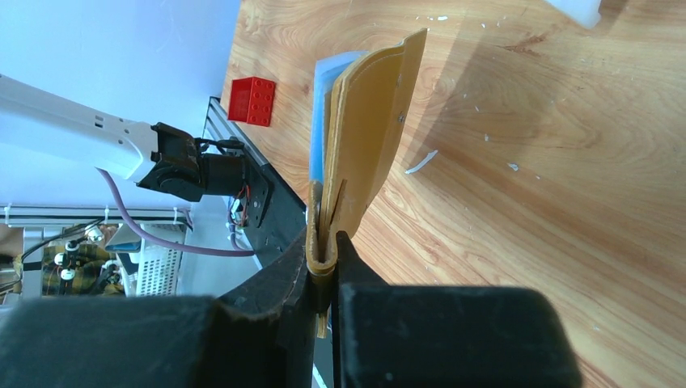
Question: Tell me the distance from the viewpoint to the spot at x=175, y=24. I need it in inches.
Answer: Approx. 25.7 in

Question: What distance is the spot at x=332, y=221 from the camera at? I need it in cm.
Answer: Approx. 11.9 cm

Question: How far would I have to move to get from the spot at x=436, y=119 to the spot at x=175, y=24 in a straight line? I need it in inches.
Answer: Approx. 24.2 in

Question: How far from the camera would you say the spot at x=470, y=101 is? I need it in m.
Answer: Approx. 0.228 m

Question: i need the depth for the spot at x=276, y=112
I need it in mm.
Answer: Approx. 479 mm

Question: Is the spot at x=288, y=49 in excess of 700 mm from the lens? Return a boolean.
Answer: False

